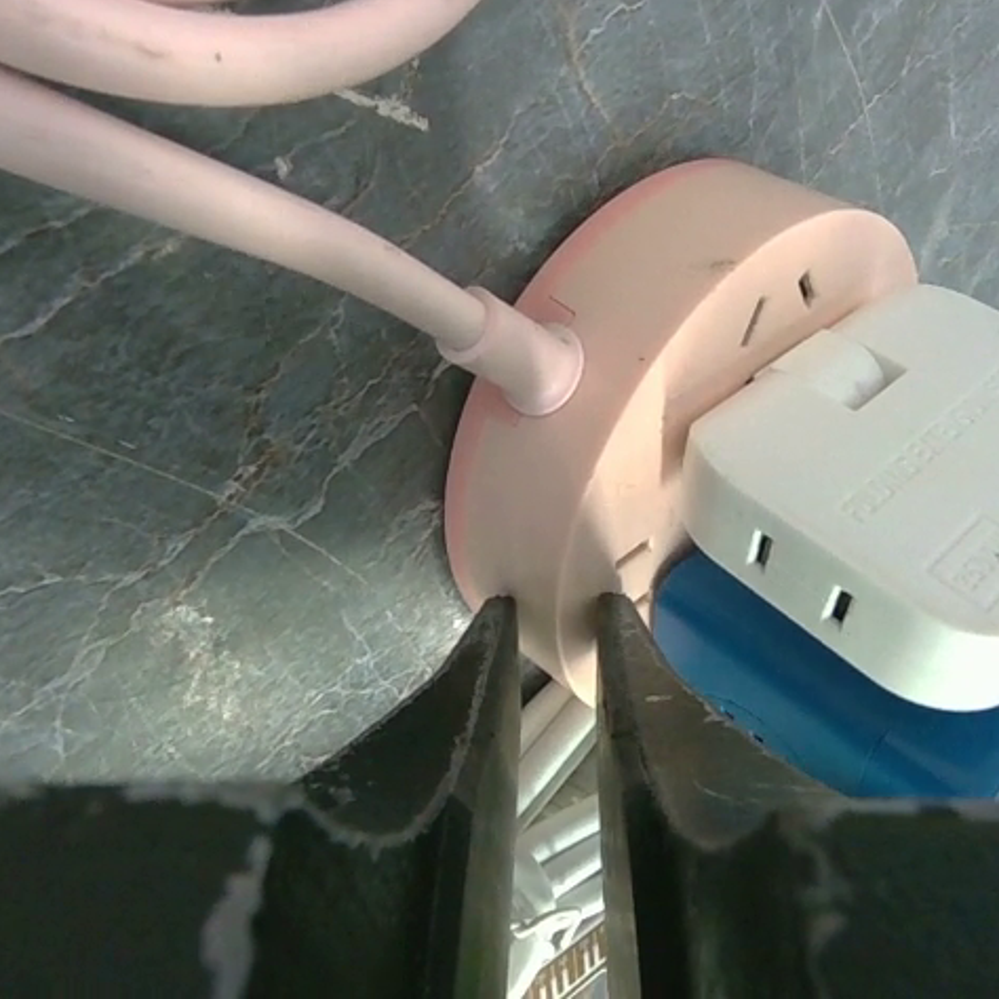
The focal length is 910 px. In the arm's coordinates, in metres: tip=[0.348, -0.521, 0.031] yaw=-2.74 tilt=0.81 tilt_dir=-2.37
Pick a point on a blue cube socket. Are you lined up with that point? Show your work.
Blue cube socket: pixel (890, 747)
Where the gripper would land if lowered straight down: (467, 548)
Gap right in the picture: about 0.016 m
Gap up in the picture: about -0.003 m
Picture right, in the arm's axes = (cos(yaw), sin(yaw)) = (cos(-2.74), sin(-2.74)) = (-0.920, -0.391)
Picture up, in the arm's axes = (-sin(yaw), cos(yaw)) = (0.391, -0.920)
Move = gap right * picture right + gap up * picture up = 0.016 * (-0.920, -0.391) + (-0.003) * (0.391, -0.920) = (-0.016, -0.003) m
New position = tip + move = (0.348, -0.521) + (-0.016, -0.003) = (0.332, -0.524) m
Length of the move = sqrt((-0.016)^2 + (-0.003)^2) = 0.016 m
Lined up (within 0.02 m)? 0.016 < 0.02, so yes
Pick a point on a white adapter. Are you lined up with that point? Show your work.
White adapter: pixel (934, 473)
Where the gripper would land if lowered straight down: (467, 548)
Gap right in the picture: about 0.031 m
Gap up in the picture: about 0.032 m
Picture right, in the arm's axes = (cos(yaw), sin(yaw)) = (cos(-2.74), sin(-2.74)) = (-0.920, -0.391)
Picture up, in the arm's axes = (-sin(yaw), cos(yaw)) = (0.391, -0.920)
Move = gap right * picture right + gap up * picture up = 0.031 * (-0.920, -0.391) + 0.032 * (0.391, -0.920) = (-0.016, -0.042) m
New position = tip + move = (0.348, -0.521) + (-0.016, -0.042) = (0.332, -0.563) m
Length of the move = sqrt((-0.016)^2 + (-0.042)^2) = 0.045 m
Lined up (within 0.02 m)? 0.045 >= 0.02, so no
